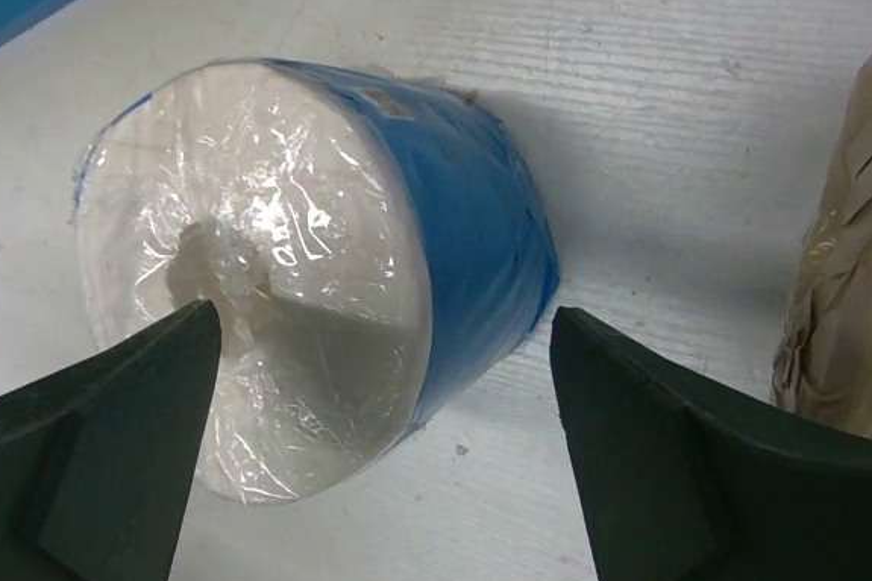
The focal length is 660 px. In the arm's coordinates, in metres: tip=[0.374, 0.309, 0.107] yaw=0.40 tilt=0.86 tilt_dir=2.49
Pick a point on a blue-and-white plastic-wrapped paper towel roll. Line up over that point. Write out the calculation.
Blue-and-white plastic-wrapped paper towel roll: pixel (305, 191)
Going straight down, the gripper lands at: (383, 316)
Offset right in the picture ≈ -0.015 m
Offset up in the picture ≈ 0.028 m
Picture right, in the arm's axes = (cos(yaw), sin(yaw)) = (cos(0.40), sin(0.40)) = (0.921, 0.389)
Picture up, in the arm's axes = (-sin(yaw), cos(yaw)) = (-0.389, 0.921)
Move = offset right * picture right + offset up * picture up = -0.015 * (0.921, 0.389) + 0.028 * (-0.389, 0.921) = (-0.025, 0.020) m
New position = tip + move = (0.374, 0.309) + (-0.025, 0.020) = (0.349, 0.329) m
Length of the move = sqrt((-0.025)^2 + 0.020^2) = 0.032 m
Lined up before moving (within 0.02 m)? 0.032 >= 0.02, so no
